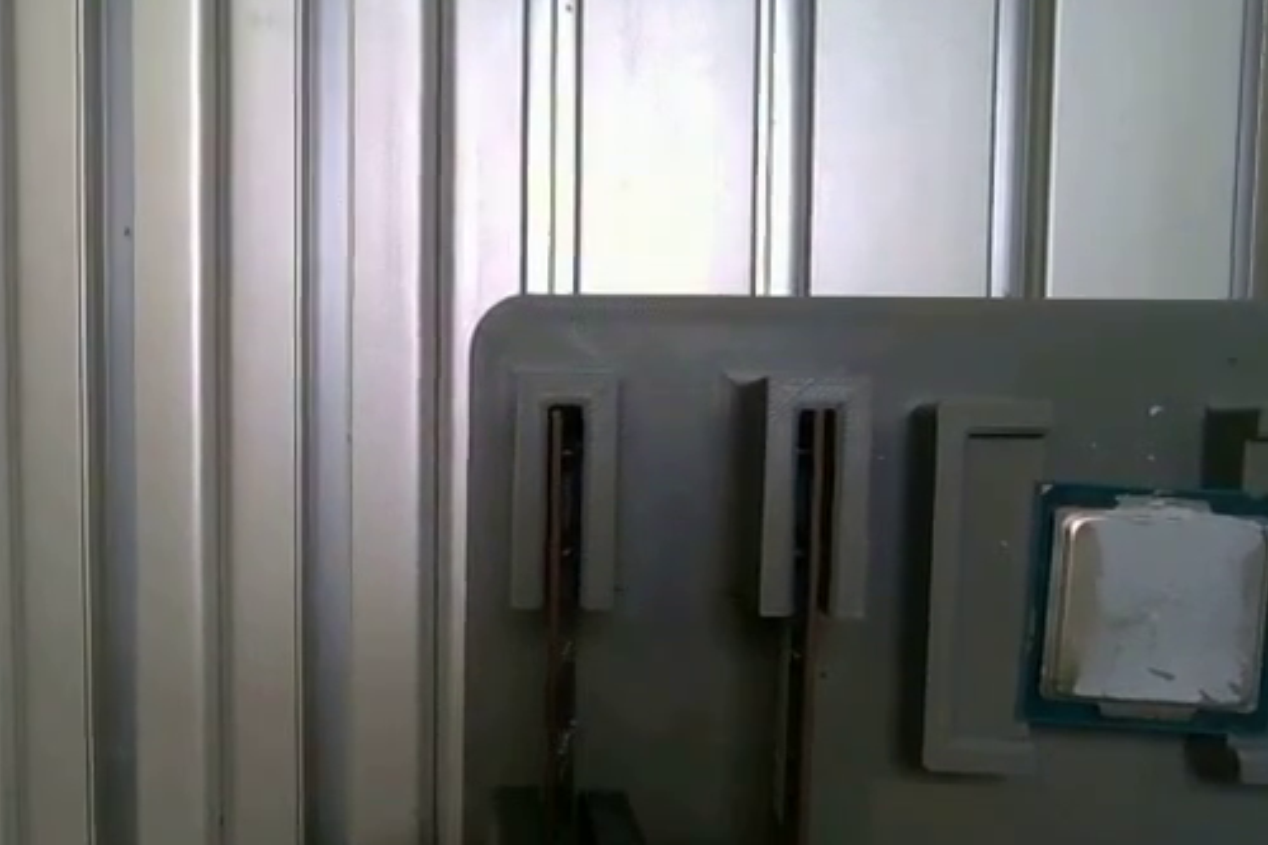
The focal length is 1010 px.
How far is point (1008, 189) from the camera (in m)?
0.166
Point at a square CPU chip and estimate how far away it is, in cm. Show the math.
Pixel: (1155, 582)
Edge pixels: (1145, 727), (1162, 492)
Size in the image = sqrt((1162 - 1145)**2 + (727 - 492)**2) = 236 px
True size ~ 3.6 cm
Distance from the camera = focal length * true size / size in the image = 1010 * 3.6 / 236 = 15.4 cm
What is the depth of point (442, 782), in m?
0.178
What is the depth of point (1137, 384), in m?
0.158
